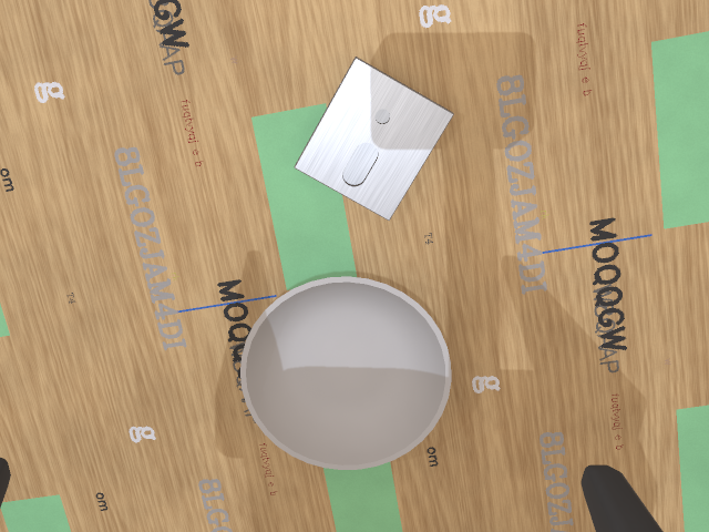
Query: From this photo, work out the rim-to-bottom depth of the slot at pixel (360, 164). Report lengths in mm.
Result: 5 millimetres
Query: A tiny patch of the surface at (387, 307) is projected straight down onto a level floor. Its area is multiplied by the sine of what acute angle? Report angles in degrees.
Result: 51 degrees
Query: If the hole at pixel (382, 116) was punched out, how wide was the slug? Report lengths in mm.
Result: 7 millimetres
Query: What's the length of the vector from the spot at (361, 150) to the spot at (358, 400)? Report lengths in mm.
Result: 139 millimetres
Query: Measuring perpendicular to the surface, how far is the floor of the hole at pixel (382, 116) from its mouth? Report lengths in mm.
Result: 4 millimetres
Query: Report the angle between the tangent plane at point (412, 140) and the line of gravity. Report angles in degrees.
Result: 90 degrees
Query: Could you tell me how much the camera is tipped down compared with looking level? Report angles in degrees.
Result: 73 degrees
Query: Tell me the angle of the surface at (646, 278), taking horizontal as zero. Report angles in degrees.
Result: 0 degrees
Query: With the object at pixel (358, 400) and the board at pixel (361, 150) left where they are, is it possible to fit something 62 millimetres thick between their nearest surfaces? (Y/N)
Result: N
